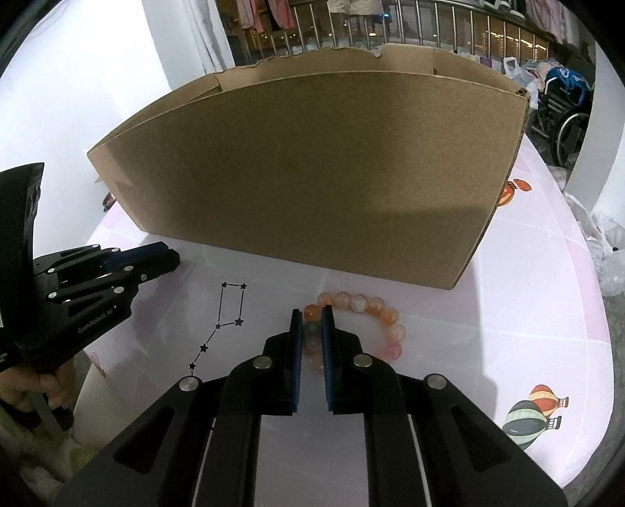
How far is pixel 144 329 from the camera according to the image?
0.499 ft

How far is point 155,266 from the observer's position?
15.4 centimetres

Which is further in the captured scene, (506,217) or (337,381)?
(506,217)

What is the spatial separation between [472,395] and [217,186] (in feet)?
0.574

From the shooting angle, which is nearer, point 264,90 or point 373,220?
point 264,90

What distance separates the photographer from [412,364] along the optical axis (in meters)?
0.108

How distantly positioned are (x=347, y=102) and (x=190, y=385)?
10.1 centimetres

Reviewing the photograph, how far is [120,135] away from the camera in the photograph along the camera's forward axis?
10.0cm

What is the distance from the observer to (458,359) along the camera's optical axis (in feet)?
0.334

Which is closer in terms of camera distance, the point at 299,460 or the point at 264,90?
the point at 264,90

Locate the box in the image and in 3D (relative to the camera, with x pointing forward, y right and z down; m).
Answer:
(313, 176), at (0.093, 0.002, -0.033)

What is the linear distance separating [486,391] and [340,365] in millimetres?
90

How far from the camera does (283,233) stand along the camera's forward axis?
0.138 m

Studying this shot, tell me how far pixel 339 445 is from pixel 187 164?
0.536 ft

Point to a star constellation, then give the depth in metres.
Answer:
(231, 308), 0.153 metres

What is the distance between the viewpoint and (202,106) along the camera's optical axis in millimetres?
75

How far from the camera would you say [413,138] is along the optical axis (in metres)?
0.064

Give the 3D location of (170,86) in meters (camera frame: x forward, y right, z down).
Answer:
(0.845, -0.708, -0.888)

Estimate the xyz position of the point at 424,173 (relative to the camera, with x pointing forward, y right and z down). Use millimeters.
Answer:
(74, 41, -30)
